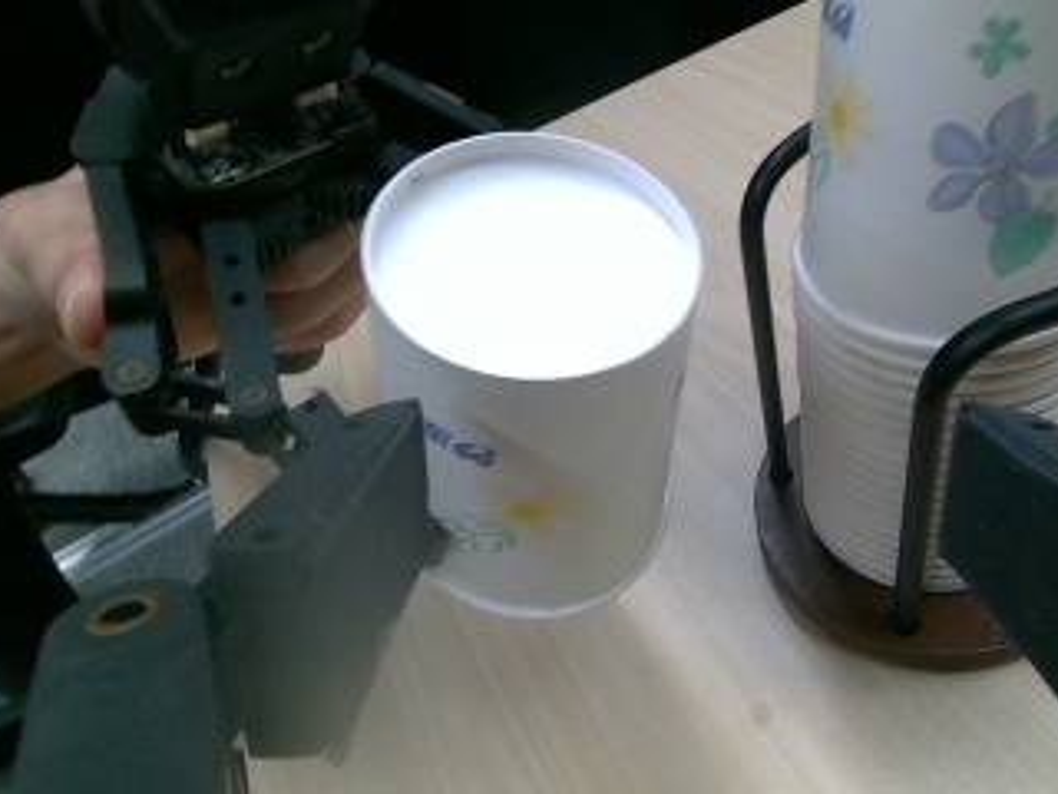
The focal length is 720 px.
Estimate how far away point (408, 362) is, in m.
0.107
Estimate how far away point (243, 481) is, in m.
0.331
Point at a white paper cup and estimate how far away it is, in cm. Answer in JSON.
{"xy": [530, 239], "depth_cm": 11.6}
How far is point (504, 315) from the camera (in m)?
0.107
